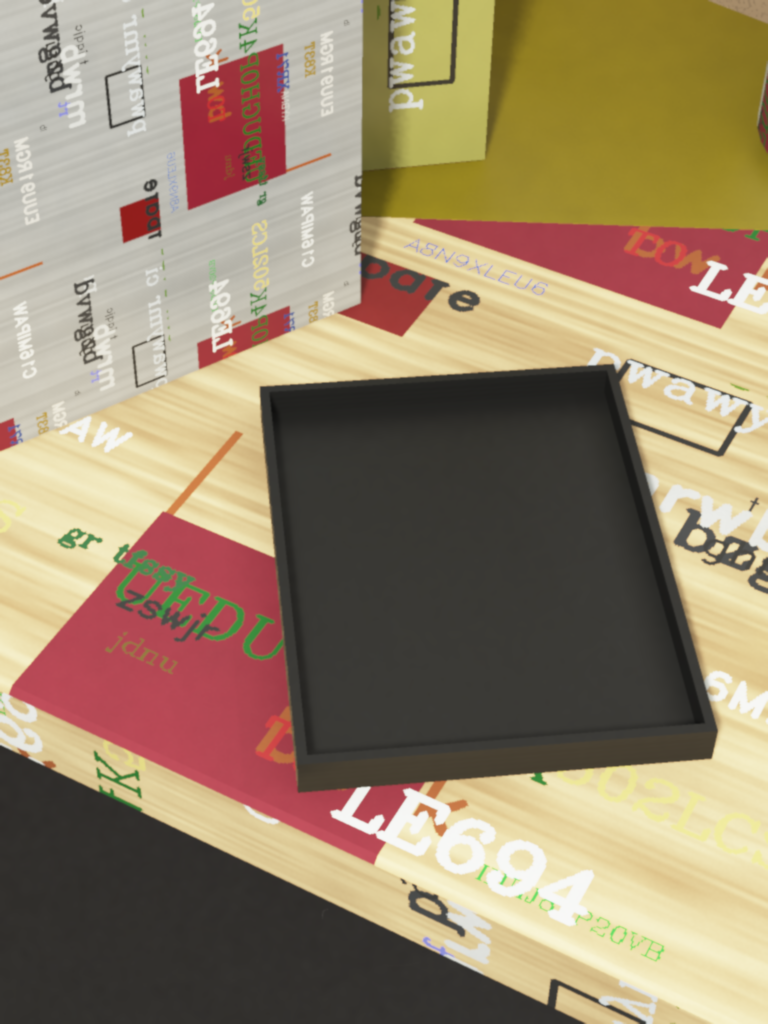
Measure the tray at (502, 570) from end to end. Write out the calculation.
Real size: about 10.8 cm
Opposite edges: (278, 589), (668, 557)
Apparent size = sqrt((668 - 278)^2 + (589 - 557)^2) = 391 px
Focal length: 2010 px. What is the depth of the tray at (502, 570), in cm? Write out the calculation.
Depth = focal length * real size / apparent size = 2010 * 10.8 / 391 = 55.5 cm
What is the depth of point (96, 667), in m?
0.54
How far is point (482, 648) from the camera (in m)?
0.54
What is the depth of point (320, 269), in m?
0.62
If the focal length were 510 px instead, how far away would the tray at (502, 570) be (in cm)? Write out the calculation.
Depth = focal length * real size / apparent size = 510 * 10.8 / 391 = 14.1 cm
